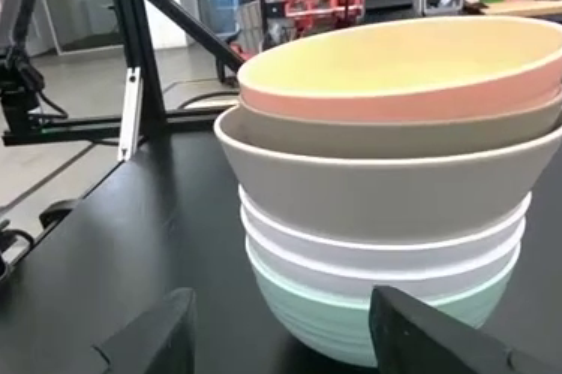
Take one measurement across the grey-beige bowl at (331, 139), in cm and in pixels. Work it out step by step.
Real span ≈ 14.1 cm
Edge pixels: (228, 133), (556, 119)
Span in the image = √((556 − 228)² + (133 − 119)²) = 328 px
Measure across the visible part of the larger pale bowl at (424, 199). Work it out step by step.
Real span ≈ 12.8 cm
Edge pixels: (237, 176), (540, 174)
Span in the image = √((540 − 237)² + (176 − 174)²) = 303 px
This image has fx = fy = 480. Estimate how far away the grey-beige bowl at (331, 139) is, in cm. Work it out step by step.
Distance from the camera = focal length × real span / span in the image = 480 × 14.1 / 328 = 20.6 cm
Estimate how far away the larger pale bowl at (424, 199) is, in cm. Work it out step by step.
Distance from the camera = focal length × real span / span in the image = 480 × 12.8 / 303 = 20.3 cm
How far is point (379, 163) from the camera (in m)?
0.180
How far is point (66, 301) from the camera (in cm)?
38.0
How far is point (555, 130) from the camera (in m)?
0.189
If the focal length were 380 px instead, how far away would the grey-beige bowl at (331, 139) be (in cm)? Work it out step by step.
Distance from the camera = focal length × real span / span in the image = 380 × 14.1 / 328 = 16.3 cm
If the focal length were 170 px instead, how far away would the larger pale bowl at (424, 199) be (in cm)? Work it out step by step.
Distance from the camera = focal length × real span / span in the image = 170 × 12.8 / 303 = 7.2 cm
